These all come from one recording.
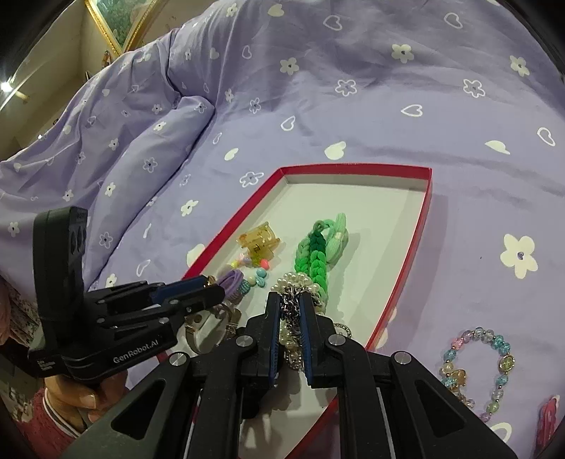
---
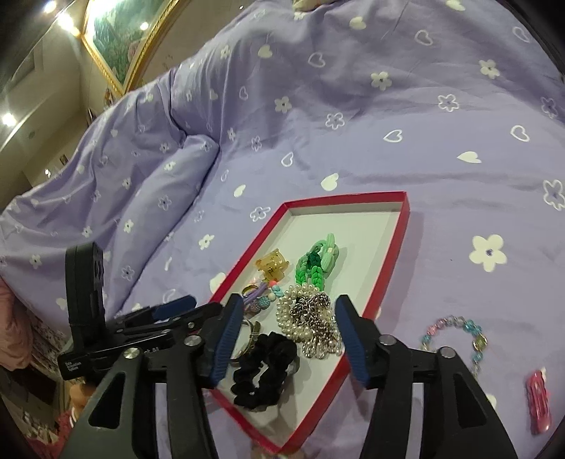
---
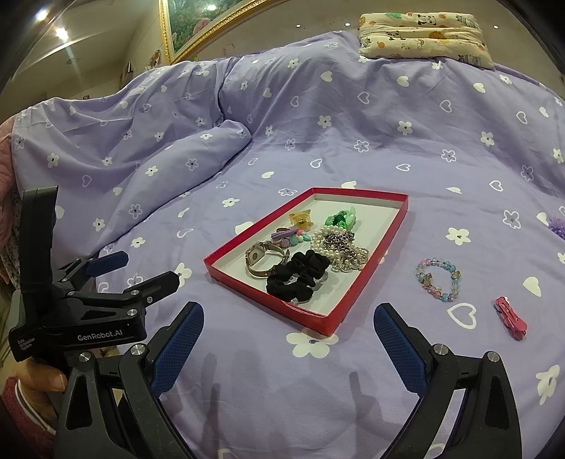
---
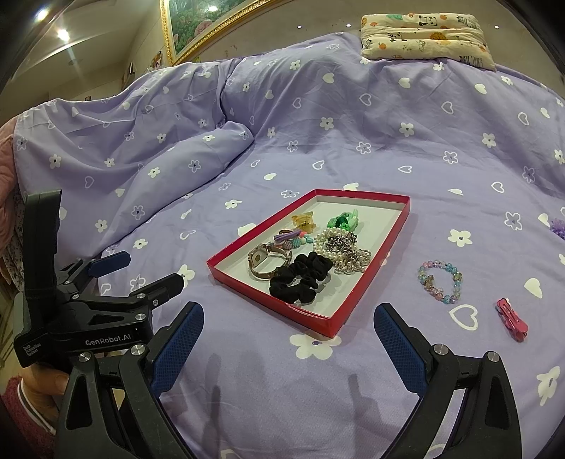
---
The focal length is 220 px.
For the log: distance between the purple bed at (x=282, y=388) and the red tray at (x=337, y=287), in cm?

12.8 cm

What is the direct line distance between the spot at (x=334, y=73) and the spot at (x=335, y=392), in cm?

72.1 cm

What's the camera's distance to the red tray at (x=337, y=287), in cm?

23.5 cm

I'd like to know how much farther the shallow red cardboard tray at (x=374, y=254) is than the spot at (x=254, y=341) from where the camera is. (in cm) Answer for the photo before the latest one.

4.3 cm

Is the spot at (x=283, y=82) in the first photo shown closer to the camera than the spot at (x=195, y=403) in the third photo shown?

No

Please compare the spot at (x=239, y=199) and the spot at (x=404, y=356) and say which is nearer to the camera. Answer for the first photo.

The spot at (x=404, y=356)

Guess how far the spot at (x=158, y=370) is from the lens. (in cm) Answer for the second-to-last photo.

6.0 cm

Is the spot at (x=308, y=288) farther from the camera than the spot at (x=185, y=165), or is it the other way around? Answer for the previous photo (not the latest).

The spot at (x=185, y=165)

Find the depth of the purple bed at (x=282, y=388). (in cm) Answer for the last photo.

13.9 cm

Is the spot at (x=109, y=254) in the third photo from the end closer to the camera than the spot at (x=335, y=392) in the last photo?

No

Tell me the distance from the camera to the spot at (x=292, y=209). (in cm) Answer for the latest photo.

42.0 cm

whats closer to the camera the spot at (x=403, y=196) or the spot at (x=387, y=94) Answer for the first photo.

The spot at (x=403, y=196)

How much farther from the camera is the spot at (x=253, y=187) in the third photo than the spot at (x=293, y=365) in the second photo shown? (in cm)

37.7 cm

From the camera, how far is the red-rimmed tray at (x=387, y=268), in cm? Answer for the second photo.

18.3 cm

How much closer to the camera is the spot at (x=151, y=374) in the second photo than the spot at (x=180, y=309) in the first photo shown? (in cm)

7.8 cm

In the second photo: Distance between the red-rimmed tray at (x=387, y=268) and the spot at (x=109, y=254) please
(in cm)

77.4 cm

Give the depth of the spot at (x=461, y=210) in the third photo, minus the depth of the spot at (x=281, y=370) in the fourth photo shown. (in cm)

13.4 cm

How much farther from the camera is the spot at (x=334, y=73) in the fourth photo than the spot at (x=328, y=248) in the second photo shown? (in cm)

25.1 cm

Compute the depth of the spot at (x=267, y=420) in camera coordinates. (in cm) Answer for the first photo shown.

11.5 cm

